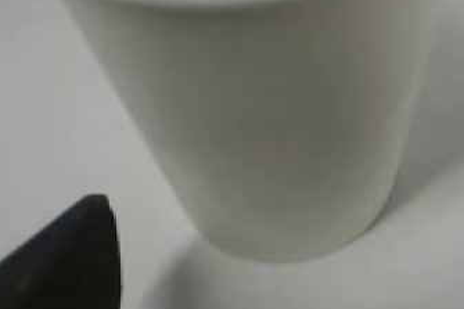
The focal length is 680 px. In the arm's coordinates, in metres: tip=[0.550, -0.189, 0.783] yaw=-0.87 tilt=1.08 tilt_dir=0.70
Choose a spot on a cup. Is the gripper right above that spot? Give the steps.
Cup: pixel (287, 87)
Spot straight below the gripper: (314, 294)
Gap right in the picture: about -0.005 m
Gap up in the picture: about 0.004 m
Picture right, in the arm's axes = (cos(yaw), sin(yaw)) = (cos(-0.87), sin(-0.87)) = (0.645, -0.764)
Picture up, in the arm's axes = (-sin(yaw), cos(yaw)) = (0.764, 0.645)
Move = gap right * picture right + gap up * picture up = -0.005 * (0.645, -0.764) + 0.004 * (0.764, 0.645) = (0.000, 0.006) m
Target = tip + move = (0.550, -0.189) + (0.000, 0.006) = (0.550, -0.183) m
Length of the move = sqrt(0.000^2 + 0.006^2) = 0.006 m
Lined up (within 0.02 m)? 0.006 < 0.02, so yes
